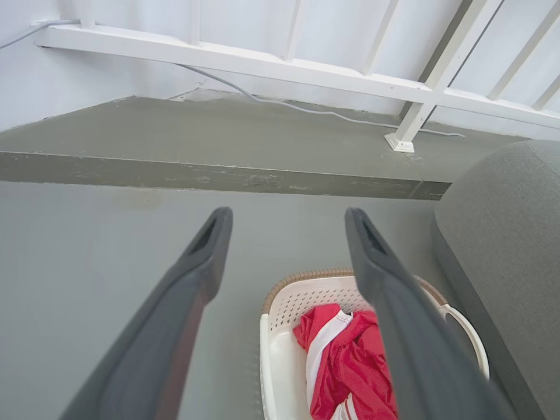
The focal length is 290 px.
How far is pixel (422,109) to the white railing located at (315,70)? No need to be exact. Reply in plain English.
Best guess: 32cm.
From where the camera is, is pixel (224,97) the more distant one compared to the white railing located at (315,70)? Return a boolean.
True
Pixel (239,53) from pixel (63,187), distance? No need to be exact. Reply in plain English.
Just about 45cm.
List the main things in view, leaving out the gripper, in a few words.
Basket, red and white cloth, railing, cable, grey rounded object
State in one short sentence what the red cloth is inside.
The red cloth is in the white basket.
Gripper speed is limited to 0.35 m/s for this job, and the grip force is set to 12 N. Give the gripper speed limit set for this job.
0.35 m/s
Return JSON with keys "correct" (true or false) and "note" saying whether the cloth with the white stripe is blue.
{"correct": false, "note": "The cloth with the white stripe is red, not blue."}
